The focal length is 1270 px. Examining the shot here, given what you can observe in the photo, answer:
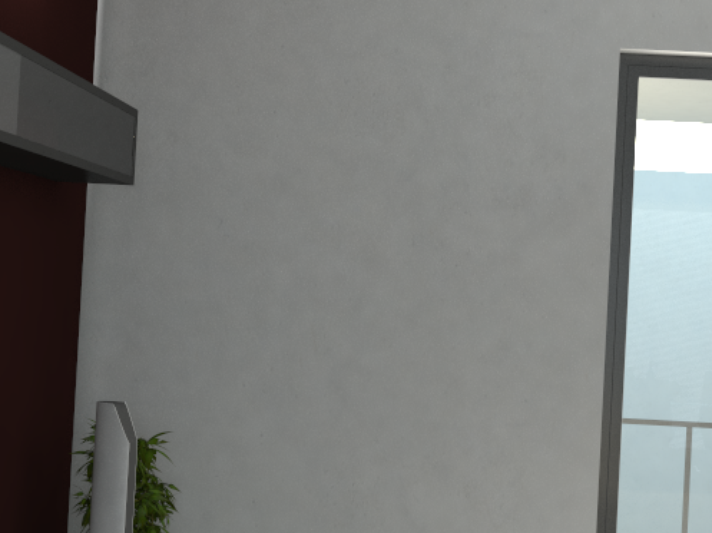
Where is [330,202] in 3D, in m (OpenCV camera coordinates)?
(-0.11, -0.27, 5.45)

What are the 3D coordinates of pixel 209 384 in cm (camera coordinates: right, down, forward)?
(-62, 50, 548)

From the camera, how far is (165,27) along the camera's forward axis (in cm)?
552

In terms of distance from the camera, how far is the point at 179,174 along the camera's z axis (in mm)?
5505

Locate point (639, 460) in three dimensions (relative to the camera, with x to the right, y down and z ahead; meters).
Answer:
(1.23, 0.84, 5.43)

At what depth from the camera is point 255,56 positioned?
18.0 feet

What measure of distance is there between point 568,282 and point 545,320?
19cm

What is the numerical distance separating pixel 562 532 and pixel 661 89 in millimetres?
1953

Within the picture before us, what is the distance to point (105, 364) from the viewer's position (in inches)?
217

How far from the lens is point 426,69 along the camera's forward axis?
5431 millimetres

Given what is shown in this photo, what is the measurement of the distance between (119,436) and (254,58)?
1804 millimetres

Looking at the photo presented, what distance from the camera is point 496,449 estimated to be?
17.6ft

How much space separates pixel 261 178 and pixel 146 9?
2.89 feet

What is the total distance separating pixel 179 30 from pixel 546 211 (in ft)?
5.76

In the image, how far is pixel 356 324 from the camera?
5435 millimetres

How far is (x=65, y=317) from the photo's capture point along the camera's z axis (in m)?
5.32

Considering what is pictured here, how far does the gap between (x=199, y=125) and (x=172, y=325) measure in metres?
0.87

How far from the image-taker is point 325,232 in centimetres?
545
